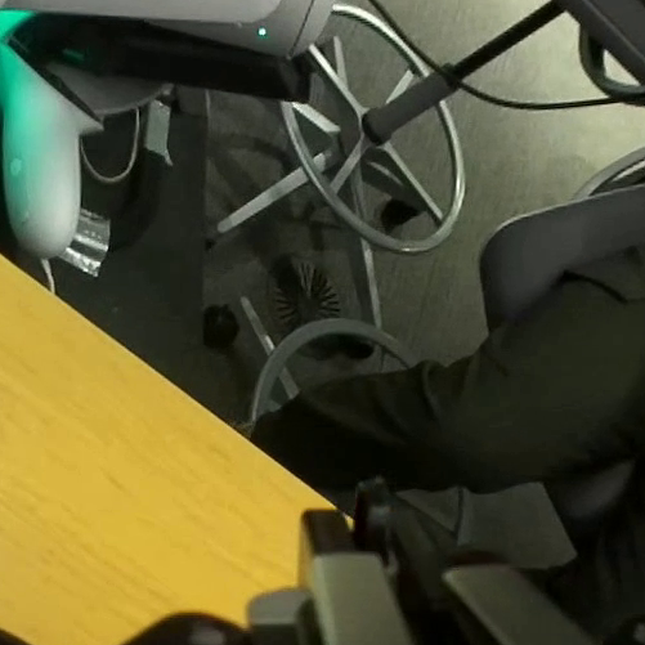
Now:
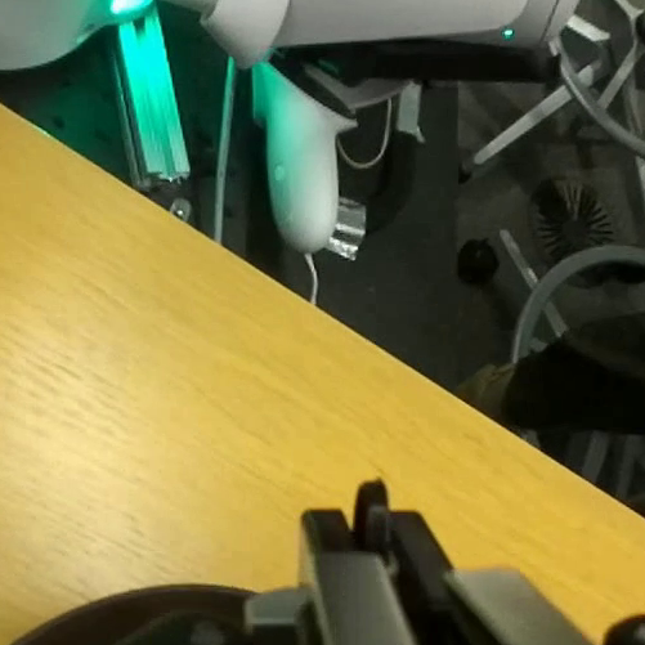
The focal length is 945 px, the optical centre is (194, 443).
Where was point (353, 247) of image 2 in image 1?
[95, 263]
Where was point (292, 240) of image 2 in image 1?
[28, 241]
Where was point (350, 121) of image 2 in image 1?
[96, 123]
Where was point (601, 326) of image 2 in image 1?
[337, 385]
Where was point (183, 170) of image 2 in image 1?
out of view
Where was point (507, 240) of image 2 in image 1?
[247, 307]
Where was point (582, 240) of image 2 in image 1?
[313, 314]
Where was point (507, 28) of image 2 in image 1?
[261, 26]
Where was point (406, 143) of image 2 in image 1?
[153, 164]
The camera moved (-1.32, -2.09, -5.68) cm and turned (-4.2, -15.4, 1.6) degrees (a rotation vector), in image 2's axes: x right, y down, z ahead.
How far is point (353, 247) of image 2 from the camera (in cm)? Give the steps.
Same point in image 1: (95, 263)
Lens distortion: small
Corrected for the turn = (95, 263) rotated by (4.2, 15.4, -1.6) degrees = (345, 187)
Shift in y = 187 - 247 = -60 px
Pixels from centre = 187 - 443 = -256 px
Depth = (focal length · move down - pixels from centre · move ahead) / shift = (945 · (-2.09) - (-256) · (-5.68)) / (-60) = (-1975.05 - 1454.08) / (-60) = -3429.13 / (-60) = 57.2 cm
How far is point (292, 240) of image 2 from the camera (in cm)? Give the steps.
Same point in image 1: (28, 241)
Lens distortion: small
Corrected for the turn = (28, 241) rotated by (4.2, 15.4, -1.6) degrees = (277, 171)
Shift in y = 171 - 240 = -69 px
Pixels from centre = 171 - 443 = -272 px
Depth = (focal length · move down - pixels from centre · move ahead) / shift = (945 · (-2.09) - (-272) · (-5.68)) / (-69) = (-1975.05 - 1544.96) / (-69) = -3520.01 / (-69) = 51.0 cm
